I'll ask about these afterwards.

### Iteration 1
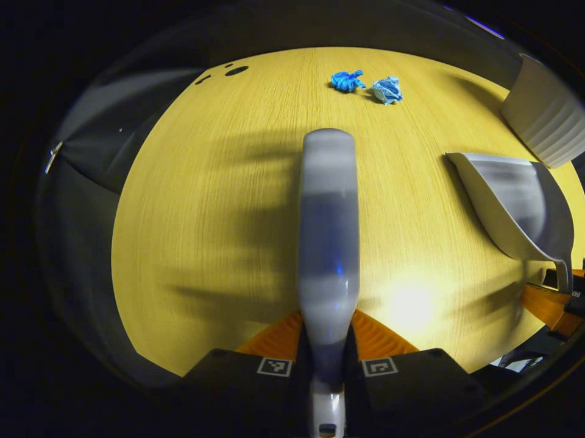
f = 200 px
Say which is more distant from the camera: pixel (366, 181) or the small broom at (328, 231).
Pixel (366, 181).
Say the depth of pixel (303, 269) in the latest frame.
10.3 cm.

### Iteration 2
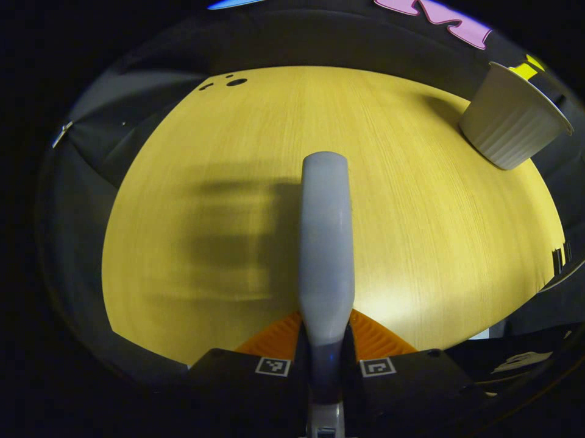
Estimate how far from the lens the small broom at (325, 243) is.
10.5 cm.

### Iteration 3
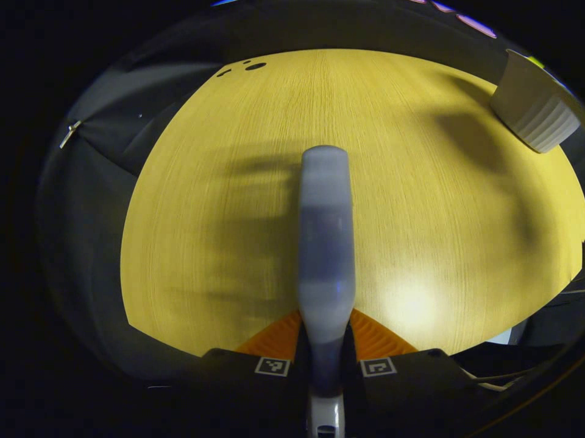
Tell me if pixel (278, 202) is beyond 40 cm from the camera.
No.
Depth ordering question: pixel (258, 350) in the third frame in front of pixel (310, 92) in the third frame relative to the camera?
Yes.
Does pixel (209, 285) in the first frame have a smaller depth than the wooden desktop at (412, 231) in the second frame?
Yes.
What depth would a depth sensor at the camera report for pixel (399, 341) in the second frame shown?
7.4 cm.
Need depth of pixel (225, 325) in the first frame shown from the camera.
14.7 cm.
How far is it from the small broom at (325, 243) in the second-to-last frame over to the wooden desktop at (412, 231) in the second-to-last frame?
14.7 cm.
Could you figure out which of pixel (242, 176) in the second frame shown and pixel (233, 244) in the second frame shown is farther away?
Pixel (242, 176) in the second frame shown.
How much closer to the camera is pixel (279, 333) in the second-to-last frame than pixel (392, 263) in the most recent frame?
5.4 cm.
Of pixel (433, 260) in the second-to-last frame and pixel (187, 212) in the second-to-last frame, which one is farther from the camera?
Pixel (187, 212) in the second-to-last frame.
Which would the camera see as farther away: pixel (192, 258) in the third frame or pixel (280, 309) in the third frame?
Pixel (192, 258) in the third frame.
